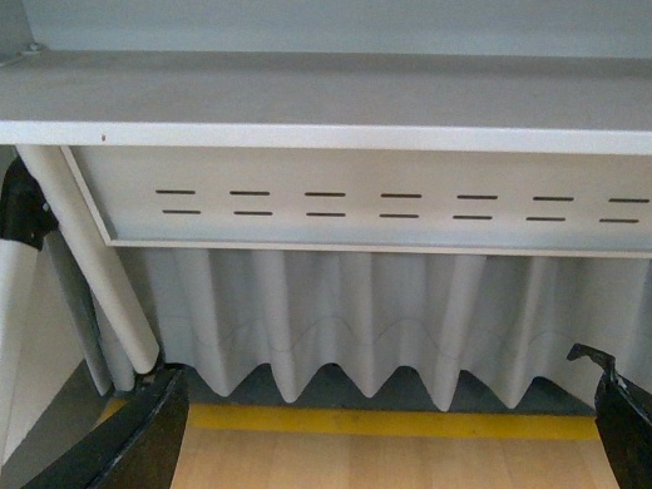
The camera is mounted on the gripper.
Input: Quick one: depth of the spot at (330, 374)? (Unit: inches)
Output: I'd say 34.1 in.
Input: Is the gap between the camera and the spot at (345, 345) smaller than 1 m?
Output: Yes.
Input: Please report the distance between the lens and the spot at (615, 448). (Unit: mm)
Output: Maybe 88 mm.
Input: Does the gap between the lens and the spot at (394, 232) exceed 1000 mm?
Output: No.
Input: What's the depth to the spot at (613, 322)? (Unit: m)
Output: It's about 0.665 m away.
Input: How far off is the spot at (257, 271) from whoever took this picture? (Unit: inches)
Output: Approximately 27.6 in.
